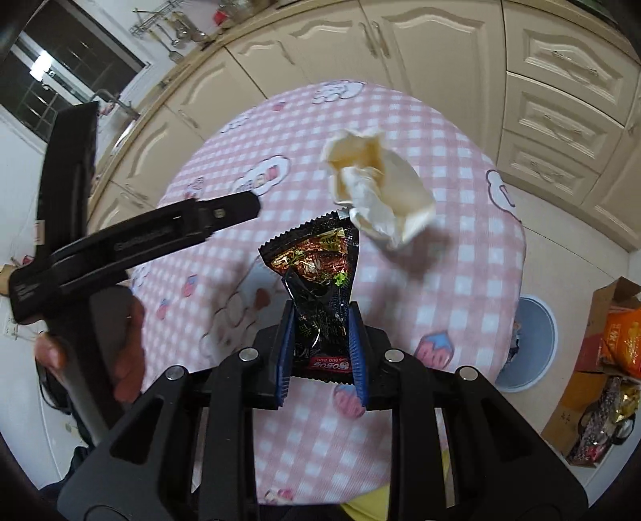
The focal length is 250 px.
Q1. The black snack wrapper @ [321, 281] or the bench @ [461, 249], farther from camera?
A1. the bench

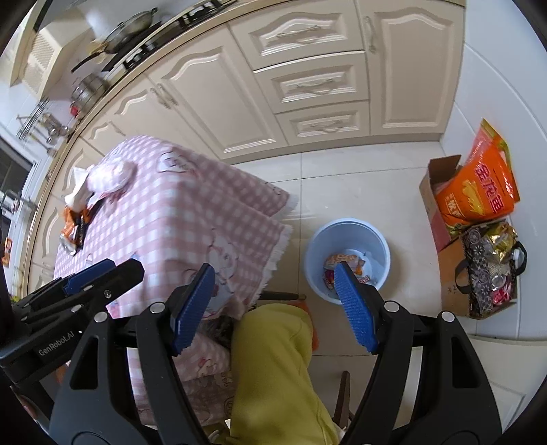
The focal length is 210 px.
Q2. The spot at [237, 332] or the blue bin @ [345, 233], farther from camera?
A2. the blue bin @ [345, 233]

